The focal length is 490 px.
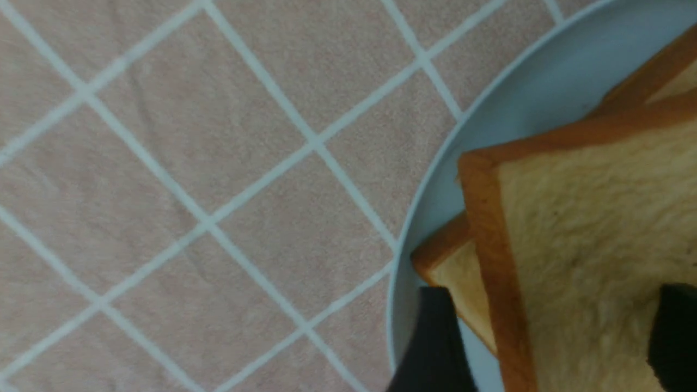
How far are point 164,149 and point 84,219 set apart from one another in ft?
0.101

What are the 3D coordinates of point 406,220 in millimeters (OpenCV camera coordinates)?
(15, 5, 154)

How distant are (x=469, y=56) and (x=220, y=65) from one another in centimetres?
7.5

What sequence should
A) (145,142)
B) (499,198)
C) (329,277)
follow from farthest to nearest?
(329,277) → (145,142) → (499,198)

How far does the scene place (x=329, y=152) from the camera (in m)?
0.152

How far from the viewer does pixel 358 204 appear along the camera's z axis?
0.523 feet

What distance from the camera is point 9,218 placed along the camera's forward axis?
139mm

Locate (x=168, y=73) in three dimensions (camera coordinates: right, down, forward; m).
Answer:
(-0.053, -0.036, 0.137)

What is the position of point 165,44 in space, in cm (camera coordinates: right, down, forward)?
(-5.3, -4.4, 13.5)

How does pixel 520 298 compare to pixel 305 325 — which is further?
pixel 305 325

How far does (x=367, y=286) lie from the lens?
6.63 inches

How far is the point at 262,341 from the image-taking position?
166 millimetres

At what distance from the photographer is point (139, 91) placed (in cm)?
13.7

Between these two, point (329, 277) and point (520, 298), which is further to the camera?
point (329, 277)

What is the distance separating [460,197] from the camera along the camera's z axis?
0.159 m

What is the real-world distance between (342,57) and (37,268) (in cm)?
10.8

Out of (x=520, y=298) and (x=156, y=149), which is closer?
(x=520, y=298)

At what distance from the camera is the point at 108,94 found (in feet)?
0.445

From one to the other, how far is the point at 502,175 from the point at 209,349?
11.2 cm

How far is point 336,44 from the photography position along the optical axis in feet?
0.473

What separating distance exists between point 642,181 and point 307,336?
0.112 meters

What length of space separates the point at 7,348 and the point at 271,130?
0.104 meters

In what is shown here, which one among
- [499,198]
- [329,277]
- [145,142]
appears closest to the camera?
[499,198]
